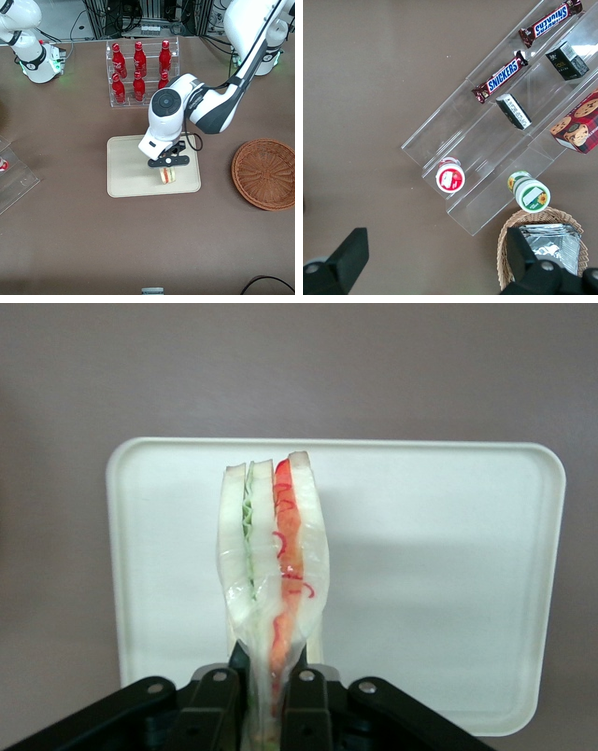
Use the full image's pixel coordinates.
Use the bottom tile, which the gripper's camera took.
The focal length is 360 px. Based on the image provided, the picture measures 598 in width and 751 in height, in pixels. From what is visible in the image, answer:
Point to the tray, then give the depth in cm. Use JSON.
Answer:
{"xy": [449, 565], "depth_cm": 31.9}

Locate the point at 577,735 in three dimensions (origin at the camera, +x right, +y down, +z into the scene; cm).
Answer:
(26.2, 19.3, 34.4)

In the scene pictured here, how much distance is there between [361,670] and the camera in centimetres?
33.2

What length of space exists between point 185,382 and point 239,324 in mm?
64

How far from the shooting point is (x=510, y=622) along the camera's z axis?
1.071 feet

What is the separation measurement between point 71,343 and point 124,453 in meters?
0.096

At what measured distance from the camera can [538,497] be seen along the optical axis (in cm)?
31.0

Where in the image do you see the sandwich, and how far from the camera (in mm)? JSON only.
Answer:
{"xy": [271, 555], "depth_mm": 160}

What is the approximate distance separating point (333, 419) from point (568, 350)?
198 mm

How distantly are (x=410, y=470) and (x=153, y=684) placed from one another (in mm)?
259

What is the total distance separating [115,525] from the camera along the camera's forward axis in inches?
12.40

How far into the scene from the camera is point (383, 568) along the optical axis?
31.8 centimetres

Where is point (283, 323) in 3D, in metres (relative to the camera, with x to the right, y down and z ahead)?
(-0.015, -0.168, 0.291)

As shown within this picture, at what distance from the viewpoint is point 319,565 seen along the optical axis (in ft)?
0.521

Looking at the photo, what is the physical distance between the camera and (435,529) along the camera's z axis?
12.35 inches

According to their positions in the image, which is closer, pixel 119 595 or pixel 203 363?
pixel 203 363

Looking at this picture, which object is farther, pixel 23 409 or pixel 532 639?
pixel 532 639

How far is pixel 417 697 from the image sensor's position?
0.337 m

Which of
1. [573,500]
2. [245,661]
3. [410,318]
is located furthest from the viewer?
[573,500]
